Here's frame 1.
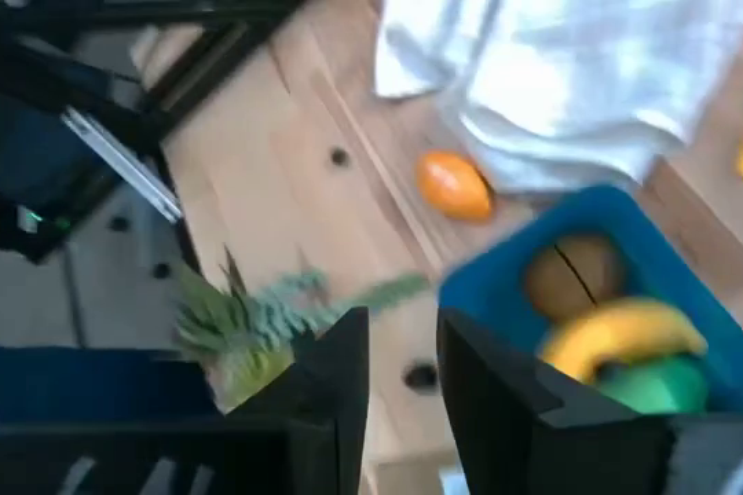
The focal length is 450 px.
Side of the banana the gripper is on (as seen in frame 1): left
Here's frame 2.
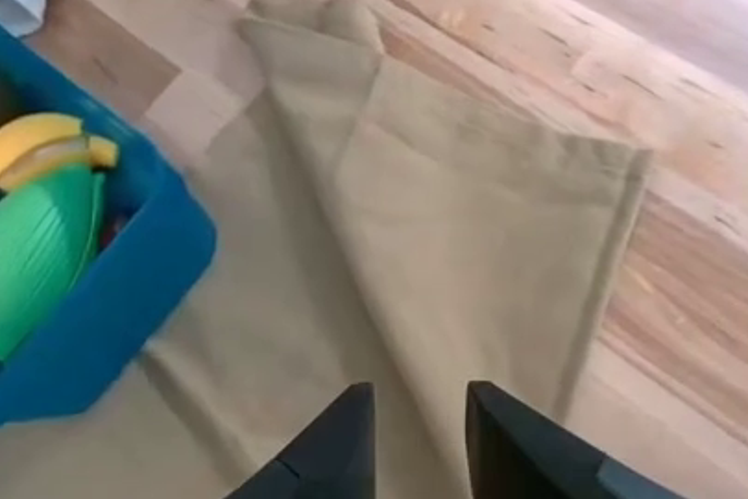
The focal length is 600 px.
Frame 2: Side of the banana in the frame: left.
